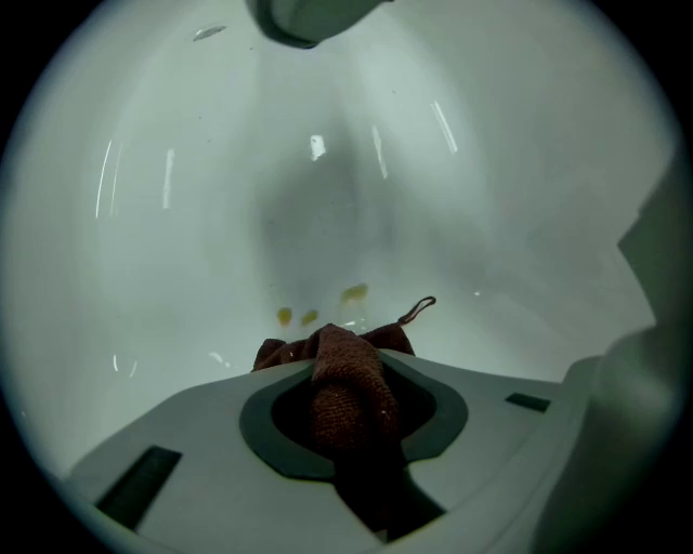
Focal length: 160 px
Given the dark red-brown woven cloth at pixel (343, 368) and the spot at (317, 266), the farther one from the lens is the spot at (317, 266).
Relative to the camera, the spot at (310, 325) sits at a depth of 13 centimeters.
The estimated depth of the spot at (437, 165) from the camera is 13 centimeters.
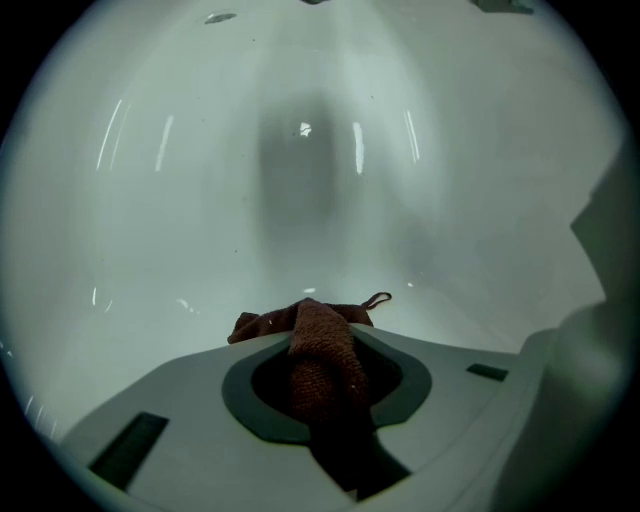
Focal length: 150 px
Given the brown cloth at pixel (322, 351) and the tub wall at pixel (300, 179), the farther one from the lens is the tub wall.
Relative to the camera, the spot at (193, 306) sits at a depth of 12 centimeters.
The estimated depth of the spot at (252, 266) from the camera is 14 centimeters.
